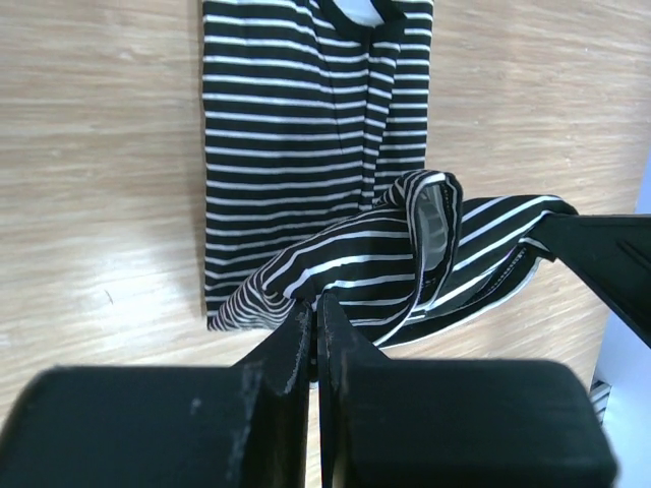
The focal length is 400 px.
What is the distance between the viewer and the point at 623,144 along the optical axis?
462 mm

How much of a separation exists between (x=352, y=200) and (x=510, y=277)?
4.48 inches

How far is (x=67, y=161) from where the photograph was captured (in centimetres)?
19.7

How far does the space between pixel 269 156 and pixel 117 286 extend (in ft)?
0.378

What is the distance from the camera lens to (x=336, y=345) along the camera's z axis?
0.090 meters

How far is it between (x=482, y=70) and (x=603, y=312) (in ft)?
1.411

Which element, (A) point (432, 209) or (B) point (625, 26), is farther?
(B) point (625, 26)

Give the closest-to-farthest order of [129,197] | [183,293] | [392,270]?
[392,270], [129,197], [183,293]

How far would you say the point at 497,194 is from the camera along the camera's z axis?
374 mm

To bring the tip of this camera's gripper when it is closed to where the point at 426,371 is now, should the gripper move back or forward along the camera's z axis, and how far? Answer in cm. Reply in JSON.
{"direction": "back", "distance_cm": 11.6}

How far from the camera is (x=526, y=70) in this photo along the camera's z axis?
0.347m

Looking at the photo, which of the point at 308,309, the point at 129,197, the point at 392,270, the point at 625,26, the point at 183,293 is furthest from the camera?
the point at 625,26

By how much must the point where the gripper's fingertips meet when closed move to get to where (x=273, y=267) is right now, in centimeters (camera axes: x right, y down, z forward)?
(-2.0, -0.9, 2.3)

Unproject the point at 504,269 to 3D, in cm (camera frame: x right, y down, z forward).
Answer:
(9.1, 1.2, 20.4)

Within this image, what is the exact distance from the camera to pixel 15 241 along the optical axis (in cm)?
19.6

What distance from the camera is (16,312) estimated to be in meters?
0.204

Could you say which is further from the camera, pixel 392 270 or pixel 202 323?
pixel 202 323

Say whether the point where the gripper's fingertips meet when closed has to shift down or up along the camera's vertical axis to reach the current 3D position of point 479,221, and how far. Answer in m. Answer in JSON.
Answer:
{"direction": "up", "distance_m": 0.030}

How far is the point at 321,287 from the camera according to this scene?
159 mm

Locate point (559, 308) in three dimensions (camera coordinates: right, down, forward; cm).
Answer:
(29.1, 7.8, 49.4)

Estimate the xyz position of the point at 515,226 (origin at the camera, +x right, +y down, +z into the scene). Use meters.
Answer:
(0.092, -0.010, 0.193)

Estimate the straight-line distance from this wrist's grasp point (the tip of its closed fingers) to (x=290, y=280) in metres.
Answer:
0.017

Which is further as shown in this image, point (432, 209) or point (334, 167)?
point (334, 167)

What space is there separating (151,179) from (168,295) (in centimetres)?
7.0

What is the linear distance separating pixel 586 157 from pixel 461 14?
0.240 meters

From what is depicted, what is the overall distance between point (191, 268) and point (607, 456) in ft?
0.784

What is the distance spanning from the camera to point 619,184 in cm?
48.4
